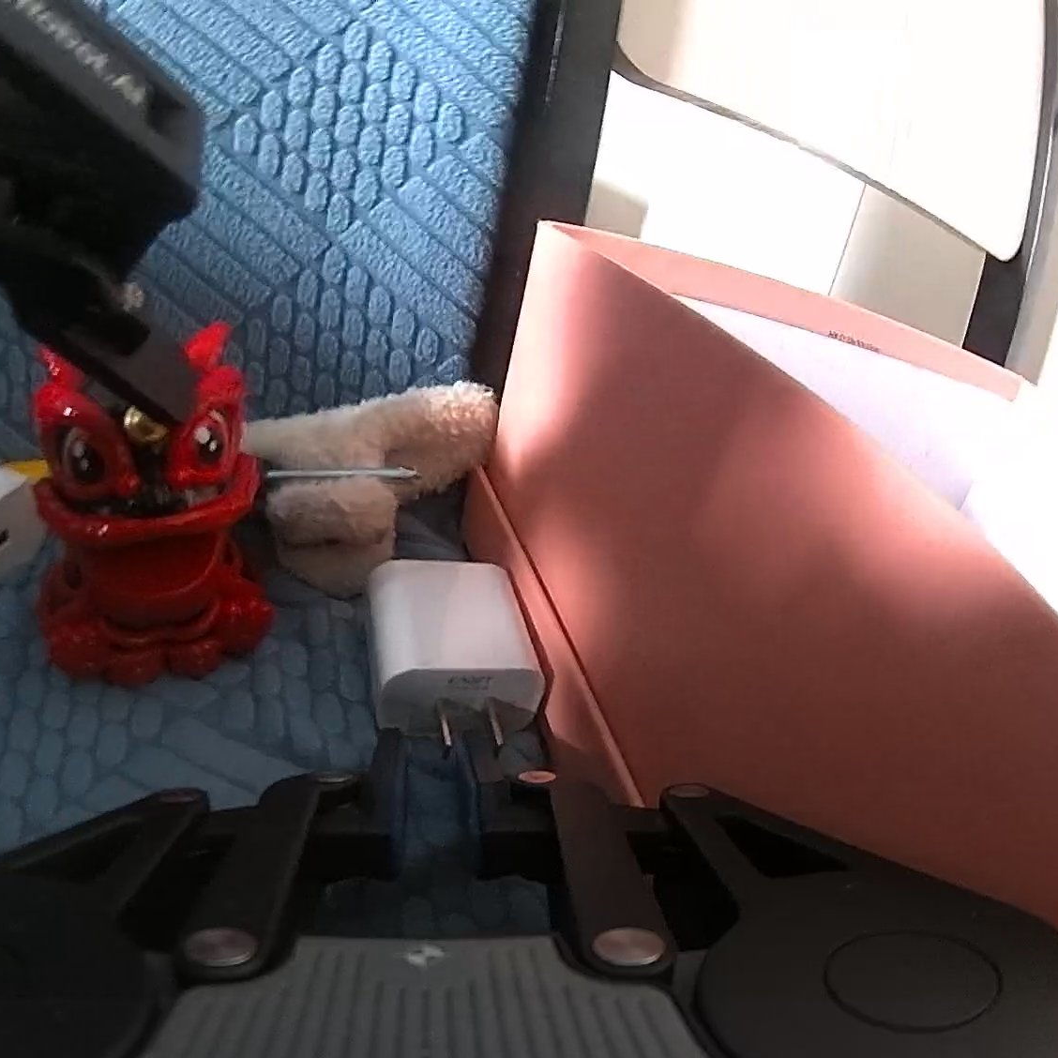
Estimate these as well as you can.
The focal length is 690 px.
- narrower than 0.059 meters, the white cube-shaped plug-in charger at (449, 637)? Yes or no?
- yes
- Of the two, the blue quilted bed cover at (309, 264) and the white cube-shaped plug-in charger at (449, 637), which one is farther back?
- The more distant is the blue quilted bed cover.
